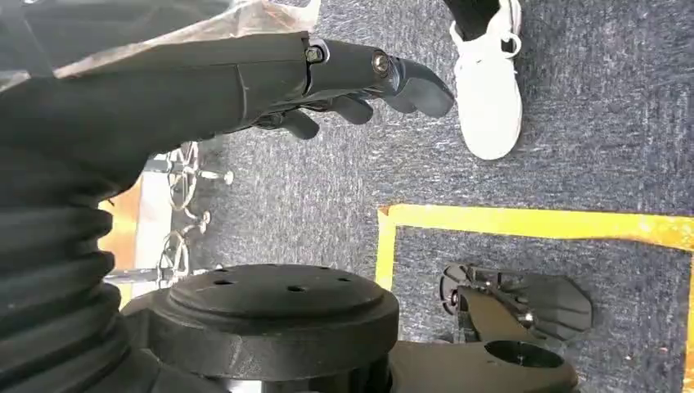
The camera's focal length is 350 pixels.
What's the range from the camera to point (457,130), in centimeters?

65.5 centimeters

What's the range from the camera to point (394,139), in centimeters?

75.5 centimeters

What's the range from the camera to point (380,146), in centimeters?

77.8 centimeters

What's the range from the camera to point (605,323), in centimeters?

48.2 centimeters

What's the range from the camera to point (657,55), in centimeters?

46.7 centimeters

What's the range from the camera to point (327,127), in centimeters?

89.9 centimeters

